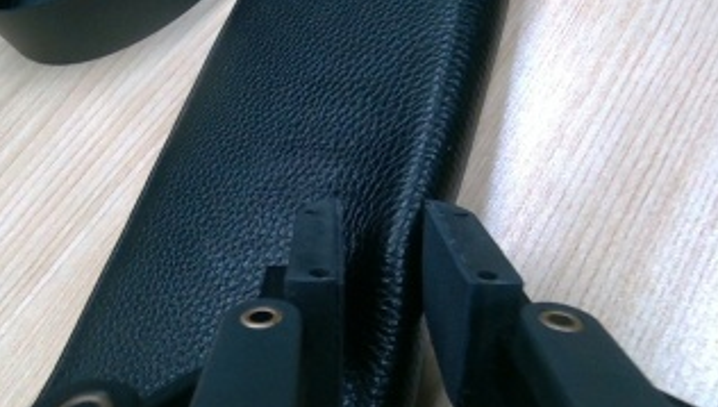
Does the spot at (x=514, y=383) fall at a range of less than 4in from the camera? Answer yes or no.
Yes.
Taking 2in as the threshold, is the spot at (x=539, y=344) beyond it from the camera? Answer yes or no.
Yes.
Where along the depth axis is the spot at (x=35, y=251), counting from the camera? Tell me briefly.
Looks like 6.6in.
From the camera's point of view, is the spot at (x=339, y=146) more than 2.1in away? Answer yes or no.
Yes.
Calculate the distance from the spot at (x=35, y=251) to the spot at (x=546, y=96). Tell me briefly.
roughly 6.9in
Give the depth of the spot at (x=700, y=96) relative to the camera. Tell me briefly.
Its depth is about 5.1in.
